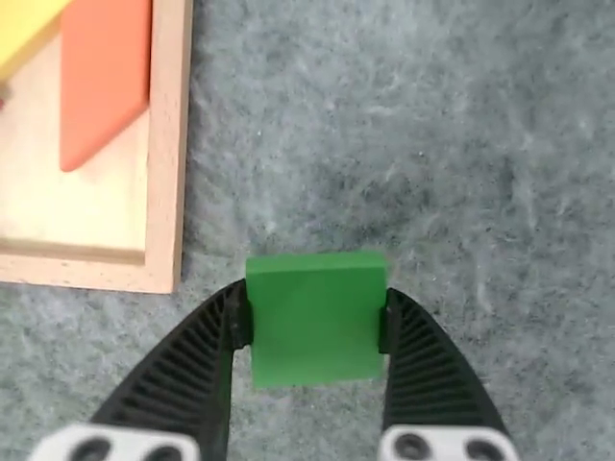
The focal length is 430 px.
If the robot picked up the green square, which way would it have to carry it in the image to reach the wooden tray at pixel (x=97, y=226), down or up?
Up
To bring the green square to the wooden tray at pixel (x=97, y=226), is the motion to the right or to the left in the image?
Left
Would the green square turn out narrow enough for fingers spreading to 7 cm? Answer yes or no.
Yes
